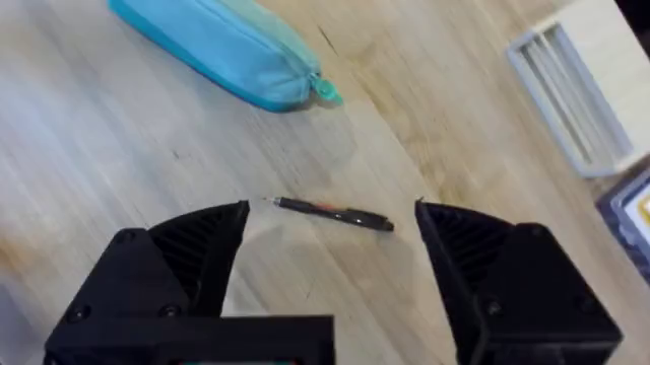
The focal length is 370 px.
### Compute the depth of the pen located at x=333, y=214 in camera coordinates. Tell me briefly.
Somewhere near 403mm.

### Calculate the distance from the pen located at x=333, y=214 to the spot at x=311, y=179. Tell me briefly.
Best guess: 45mm.

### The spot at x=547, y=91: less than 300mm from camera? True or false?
false

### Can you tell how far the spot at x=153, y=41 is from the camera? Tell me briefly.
Roughly 385mm.

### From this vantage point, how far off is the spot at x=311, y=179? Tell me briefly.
Around 408mm.

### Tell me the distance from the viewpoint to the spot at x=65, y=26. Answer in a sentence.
The spot at x=65, y=26 sits about 386mm away.

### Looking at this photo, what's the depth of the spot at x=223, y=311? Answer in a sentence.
The spot at x=223, y=311 sits about 383mm away.

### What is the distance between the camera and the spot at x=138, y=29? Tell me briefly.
Looks like 385mm.

